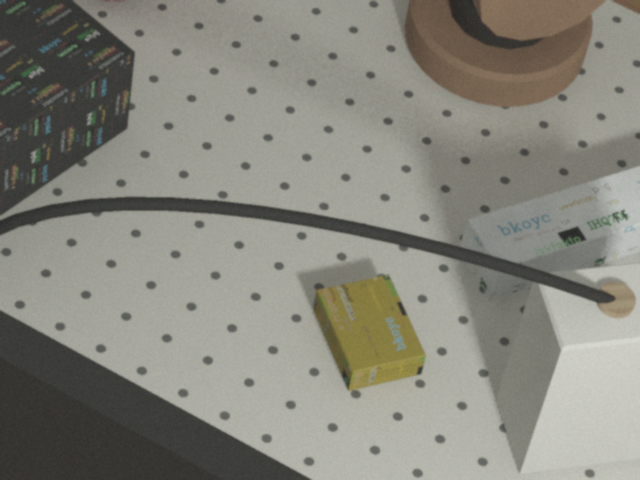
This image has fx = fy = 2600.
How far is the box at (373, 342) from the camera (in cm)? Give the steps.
Physical size ≈ 7.3 cm
Edge pixels: (348, 283), (390, 381)
Size in pixels = √((390 − 348)² + (381 − 283)²) = 107 px
Depth = focal length × physical size / size in pixels = 2600 × 7.3 / 107 = 177.4 cm
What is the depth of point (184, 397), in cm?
169.7
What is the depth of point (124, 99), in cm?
179.9
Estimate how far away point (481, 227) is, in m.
1.769
